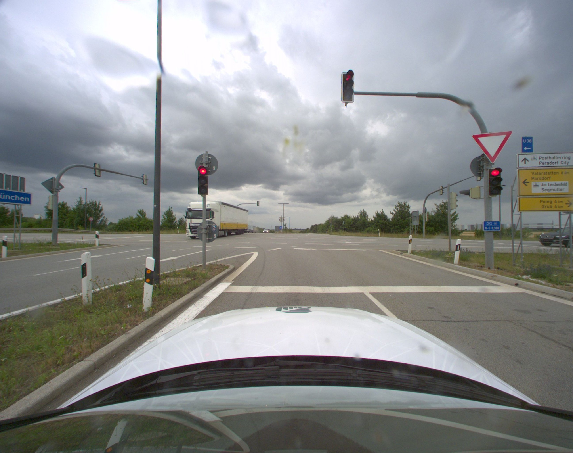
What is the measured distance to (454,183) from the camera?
74.4ft

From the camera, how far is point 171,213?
4363 centimetres

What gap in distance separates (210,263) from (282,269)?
271 centimetres

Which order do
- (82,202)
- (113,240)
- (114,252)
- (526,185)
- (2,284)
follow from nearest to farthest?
1. (2,284)
2. (526,185)
3. (114,252)
4. (113,240)
5. (82,202)

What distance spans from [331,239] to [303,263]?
612 inches

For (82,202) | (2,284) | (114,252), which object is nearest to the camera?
(2,284)

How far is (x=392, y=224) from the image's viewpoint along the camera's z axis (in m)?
41.9

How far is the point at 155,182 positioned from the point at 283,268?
15.3 feet

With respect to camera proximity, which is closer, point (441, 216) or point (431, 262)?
point (431, 262)

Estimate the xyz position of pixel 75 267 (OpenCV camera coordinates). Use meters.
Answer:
(-7.96, 1.54, 7.92)

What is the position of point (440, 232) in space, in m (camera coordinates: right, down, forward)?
(24.60, 1.11, 35.27)

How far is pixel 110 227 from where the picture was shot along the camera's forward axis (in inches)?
1485

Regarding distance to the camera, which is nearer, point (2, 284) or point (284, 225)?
point (2, 284)

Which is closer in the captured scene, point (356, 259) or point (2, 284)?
point (2, 284)

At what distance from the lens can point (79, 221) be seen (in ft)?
124

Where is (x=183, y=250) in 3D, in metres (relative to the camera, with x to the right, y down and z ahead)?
(-6.28, 1.48, 12.56)

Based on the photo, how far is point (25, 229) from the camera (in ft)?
111

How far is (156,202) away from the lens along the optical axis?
492 cm

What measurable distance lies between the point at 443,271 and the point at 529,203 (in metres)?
5.19

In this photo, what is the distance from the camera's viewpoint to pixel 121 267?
781 cm

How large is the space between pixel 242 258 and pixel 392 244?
13.6 meters

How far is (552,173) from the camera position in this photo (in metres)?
8.41

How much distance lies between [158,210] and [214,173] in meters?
2.92
